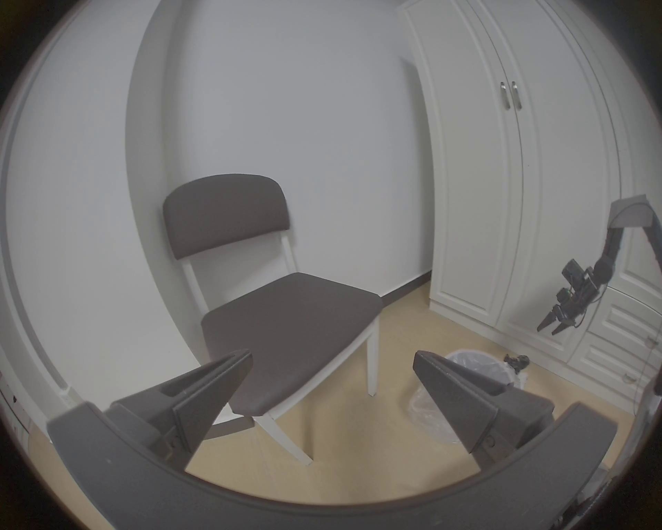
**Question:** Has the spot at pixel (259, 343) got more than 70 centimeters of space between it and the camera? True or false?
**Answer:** False.

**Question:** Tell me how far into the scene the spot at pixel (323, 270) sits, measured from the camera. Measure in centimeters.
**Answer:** 80.8 centimeters.

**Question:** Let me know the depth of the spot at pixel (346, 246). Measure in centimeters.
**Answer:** 83.2 centimeters.

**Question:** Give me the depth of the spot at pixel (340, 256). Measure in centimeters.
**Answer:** 83.3 centimeters.

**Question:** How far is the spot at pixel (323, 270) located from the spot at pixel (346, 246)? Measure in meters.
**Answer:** 0.153 meters.

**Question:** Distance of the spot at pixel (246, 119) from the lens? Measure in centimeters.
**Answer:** 47.8 centimeters.

